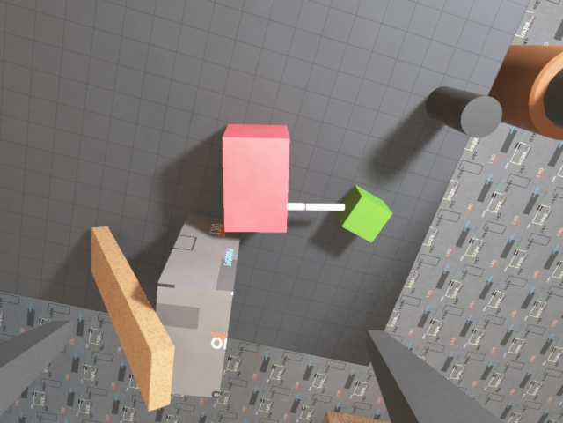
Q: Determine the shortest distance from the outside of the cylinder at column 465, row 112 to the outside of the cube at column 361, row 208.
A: ~4 inches
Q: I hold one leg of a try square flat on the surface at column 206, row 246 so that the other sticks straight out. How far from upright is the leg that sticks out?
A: ~90 degrees
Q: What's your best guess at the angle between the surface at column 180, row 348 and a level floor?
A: ~0 degrees
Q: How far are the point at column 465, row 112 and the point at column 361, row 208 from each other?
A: ~5 inches
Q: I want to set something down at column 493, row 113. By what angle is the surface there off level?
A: ~0 degrees
